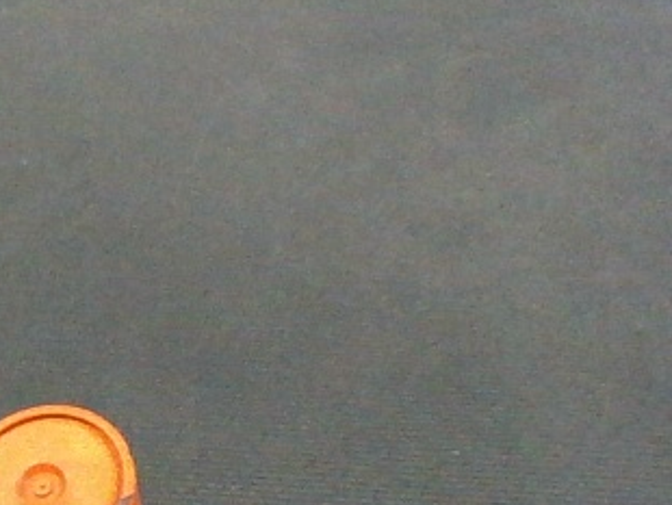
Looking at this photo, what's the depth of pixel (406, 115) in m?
0.464m
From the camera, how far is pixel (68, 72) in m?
0.473m
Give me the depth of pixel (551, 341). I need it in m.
0.358m
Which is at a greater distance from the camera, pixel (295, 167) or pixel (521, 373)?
pixel (295, 167)
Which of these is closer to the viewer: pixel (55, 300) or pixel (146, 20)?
pixel (55, 300)
